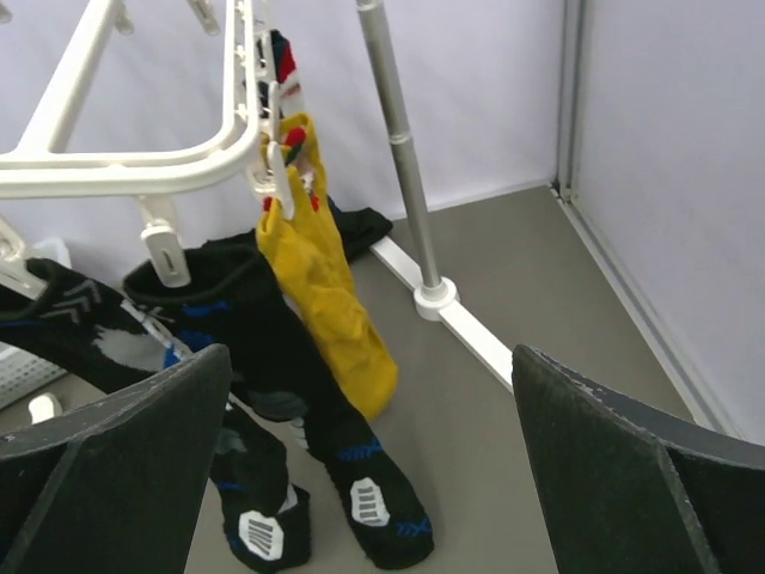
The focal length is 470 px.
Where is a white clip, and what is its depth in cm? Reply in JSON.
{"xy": [160, 238], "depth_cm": 22.1}
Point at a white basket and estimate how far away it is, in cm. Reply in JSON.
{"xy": [25, 371], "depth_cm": 64.4}
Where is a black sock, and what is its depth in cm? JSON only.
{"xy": [232, 305], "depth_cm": 24.6}
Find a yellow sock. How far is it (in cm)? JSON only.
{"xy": [354, 352], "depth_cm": 35.8}
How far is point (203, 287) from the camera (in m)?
0.24
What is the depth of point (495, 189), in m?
0.78
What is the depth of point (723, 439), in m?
0.08
